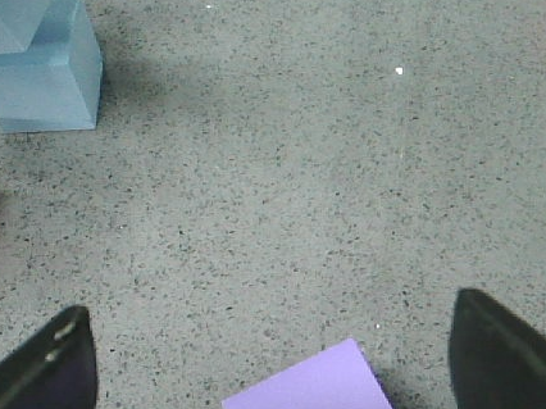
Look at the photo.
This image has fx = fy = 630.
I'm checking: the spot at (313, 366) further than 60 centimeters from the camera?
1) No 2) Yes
1
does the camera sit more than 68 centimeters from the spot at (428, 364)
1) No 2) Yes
1
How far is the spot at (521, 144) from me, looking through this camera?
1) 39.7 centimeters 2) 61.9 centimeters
1
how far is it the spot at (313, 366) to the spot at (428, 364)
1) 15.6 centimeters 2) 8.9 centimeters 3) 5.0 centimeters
2
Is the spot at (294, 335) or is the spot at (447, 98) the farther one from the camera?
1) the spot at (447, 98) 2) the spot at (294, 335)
1
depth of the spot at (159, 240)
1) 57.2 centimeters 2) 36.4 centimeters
2
